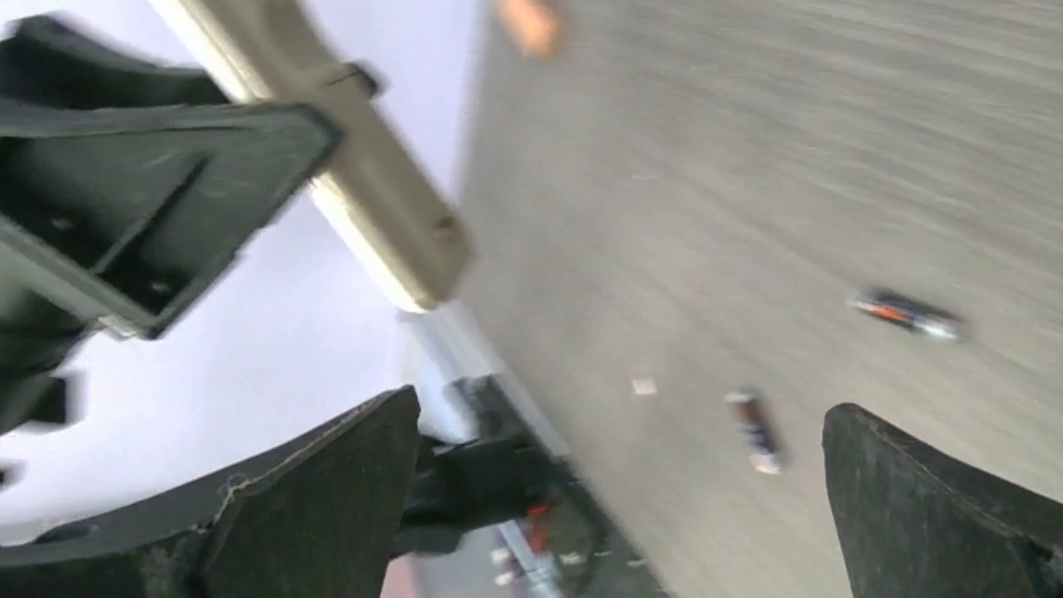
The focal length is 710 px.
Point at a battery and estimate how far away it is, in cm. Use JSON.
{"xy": [745, 400], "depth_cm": 35.6}
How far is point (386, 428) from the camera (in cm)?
13.3
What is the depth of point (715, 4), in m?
0.352
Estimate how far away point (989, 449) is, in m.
0.259
